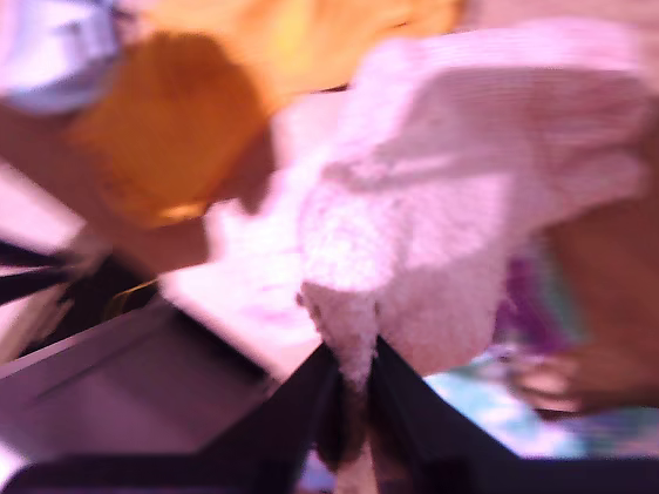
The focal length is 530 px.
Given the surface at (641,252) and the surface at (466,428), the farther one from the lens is the surface at (641,252).
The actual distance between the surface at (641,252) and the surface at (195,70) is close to 249 millimetres.
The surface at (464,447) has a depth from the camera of 80 millimetres.
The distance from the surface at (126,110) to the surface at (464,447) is 234 millimetres.
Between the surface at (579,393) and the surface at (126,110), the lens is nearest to the surface at (126,110).
